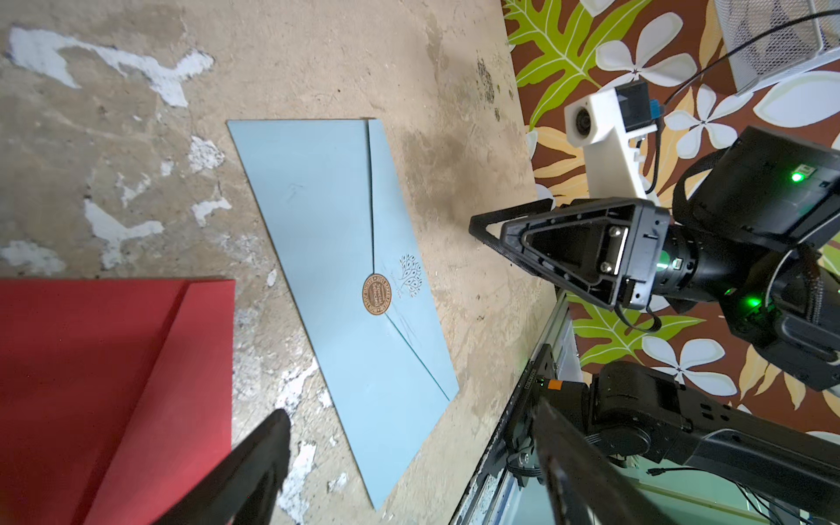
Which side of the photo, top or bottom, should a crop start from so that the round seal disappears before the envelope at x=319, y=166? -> bottom
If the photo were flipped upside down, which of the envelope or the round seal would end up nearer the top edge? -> the round seal
